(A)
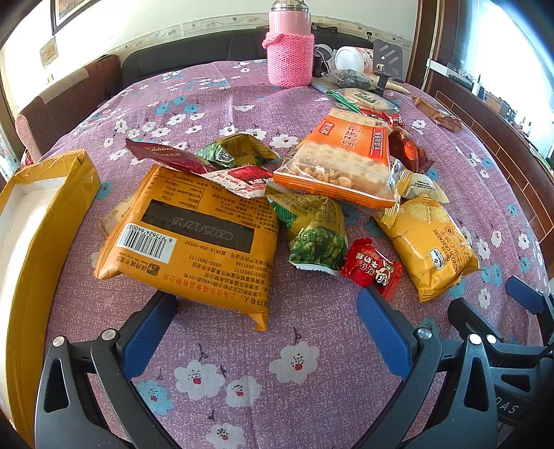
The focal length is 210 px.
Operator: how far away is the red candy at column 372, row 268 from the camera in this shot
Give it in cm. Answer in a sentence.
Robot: Along the camera's viewing axis, the red candy at column 372, row 268 is 10.1 centimetres out.
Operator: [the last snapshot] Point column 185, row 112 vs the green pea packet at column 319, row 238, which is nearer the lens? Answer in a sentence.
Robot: The nearer to the camera, of point column 185, row 112 and the green pea packet at column 319, row 238, is the green pea packet at column 319, row 238.
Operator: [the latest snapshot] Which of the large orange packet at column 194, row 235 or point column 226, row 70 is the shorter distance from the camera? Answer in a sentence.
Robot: Looking at the large orange packet at column 194, row 235 and point column 226, row 70, the camera sits closer to the large orange packet at column 194, row 235.
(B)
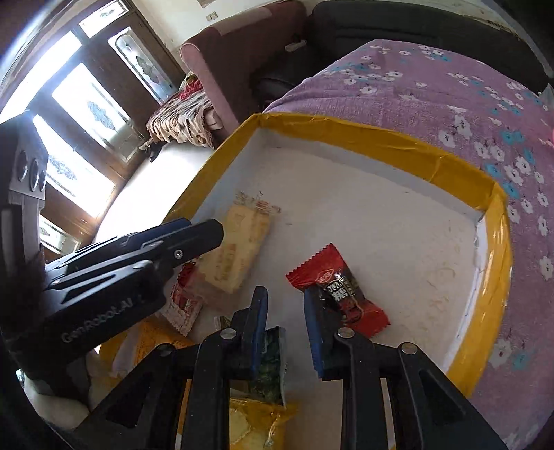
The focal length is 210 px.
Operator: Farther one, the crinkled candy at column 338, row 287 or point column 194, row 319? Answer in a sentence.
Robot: Of the crinkled candy at column 338, row 287 and point column 194, row 319, the camera is farther from point column 194, row 319.
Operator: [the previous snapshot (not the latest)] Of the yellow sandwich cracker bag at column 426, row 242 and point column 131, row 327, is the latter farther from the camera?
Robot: no
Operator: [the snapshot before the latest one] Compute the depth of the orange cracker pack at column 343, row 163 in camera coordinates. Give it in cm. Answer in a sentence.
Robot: The picture puts the orange cracker pack at column 343, row 163 at a depth of 11.0 centimetres.
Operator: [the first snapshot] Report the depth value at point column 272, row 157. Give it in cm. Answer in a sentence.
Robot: As far as I can tell, point column 272, row 157 is 16.7 centimetres from the camera.
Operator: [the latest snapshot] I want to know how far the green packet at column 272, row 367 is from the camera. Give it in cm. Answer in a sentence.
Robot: The green packet at column 272, row 367 lies at roughly 9.6 centimetres from the camera.
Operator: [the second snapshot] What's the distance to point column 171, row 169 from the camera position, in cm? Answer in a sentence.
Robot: The camera is separated from point column 171, row 169 by 176.2 centimetres.
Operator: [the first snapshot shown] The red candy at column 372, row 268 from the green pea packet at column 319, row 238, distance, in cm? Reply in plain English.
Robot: Straight-line distance, the red candy at column 372, row 268 to the green pea packet at column 319, row 238: 3.6 centimetres.
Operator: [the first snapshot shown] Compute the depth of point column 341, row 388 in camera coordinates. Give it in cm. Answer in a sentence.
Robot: Relative to the camera, point column 341, row 388 sits at a depth of 8.0 centimetres.
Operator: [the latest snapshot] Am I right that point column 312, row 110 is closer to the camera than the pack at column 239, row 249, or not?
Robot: no
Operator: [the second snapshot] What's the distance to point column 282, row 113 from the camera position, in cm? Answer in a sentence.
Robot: The z-distance from the camera to point column 282, row 113 is 16.4 centimetres.
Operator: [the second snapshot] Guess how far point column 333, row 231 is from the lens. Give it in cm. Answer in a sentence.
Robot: The distance between the lens and point column 333, row 231 is 14.7 centimetres.
